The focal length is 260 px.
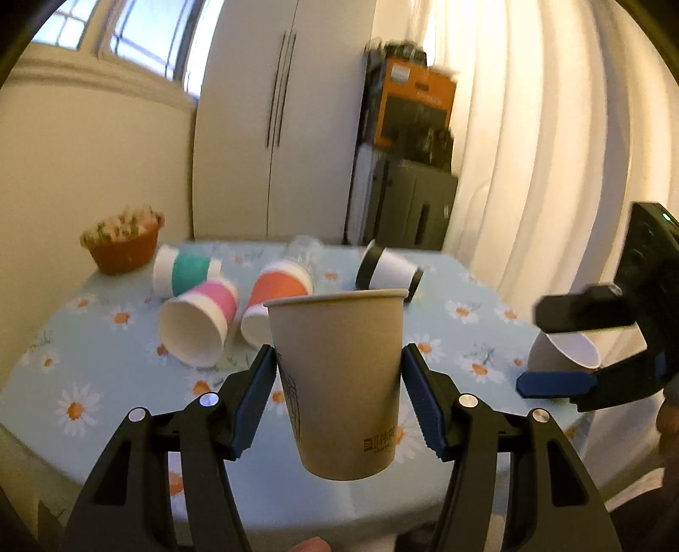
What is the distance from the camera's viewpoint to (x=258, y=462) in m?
0.156

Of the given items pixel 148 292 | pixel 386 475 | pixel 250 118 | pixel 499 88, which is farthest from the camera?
pixel 250 118

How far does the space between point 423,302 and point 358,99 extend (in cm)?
147.3

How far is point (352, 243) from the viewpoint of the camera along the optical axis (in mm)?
1657

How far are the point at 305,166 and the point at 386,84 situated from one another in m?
0.693

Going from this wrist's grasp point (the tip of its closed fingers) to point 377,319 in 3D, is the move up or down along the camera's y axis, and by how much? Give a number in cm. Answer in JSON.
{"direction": "up", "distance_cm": 2.2}

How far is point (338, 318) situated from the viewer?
92 mm

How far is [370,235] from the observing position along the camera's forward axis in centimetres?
141.1

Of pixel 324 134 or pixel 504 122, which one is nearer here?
pixel 504 122

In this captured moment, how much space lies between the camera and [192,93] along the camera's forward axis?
1065mm

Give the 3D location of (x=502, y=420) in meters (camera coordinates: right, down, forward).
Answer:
(0.055, 0.046, 0.068)

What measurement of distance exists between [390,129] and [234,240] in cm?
116.7

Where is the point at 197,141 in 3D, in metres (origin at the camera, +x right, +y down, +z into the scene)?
(-0.871, -0.867, 1.241)

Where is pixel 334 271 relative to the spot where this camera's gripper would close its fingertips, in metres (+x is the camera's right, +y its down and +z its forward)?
(-0.013, -0.057, 0.330)

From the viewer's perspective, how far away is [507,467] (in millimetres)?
157

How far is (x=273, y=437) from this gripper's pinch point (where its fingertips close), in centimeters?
11.4

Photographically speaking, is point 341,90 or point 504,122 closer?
point 504,122

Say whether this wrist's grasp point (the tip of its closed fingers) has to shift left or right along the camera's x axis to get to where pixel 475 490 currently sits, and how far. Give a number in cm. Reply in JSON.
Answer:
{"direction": "right", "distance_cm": 3.1}

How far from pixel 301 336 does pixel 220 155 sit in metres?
1.629

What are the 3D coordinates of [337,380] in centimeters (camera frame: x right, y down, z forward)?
(-0.2, 3.6, 9.3)

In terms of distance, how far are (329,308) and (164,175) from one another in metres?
1.414

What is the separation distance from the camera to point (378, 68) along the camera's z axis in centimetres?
110.7

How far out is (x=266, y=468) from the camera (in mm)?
153

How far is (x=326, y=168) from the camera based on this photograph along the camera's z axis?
1502mm

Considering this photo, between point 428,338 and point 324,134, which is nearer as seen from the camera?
point 428,338

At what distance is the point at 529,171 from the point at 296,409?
43.49 inches

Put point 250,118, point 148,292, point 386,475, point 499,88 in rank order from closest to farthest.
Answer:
point 386,475
point 148,292
point 499,88
point 250,118
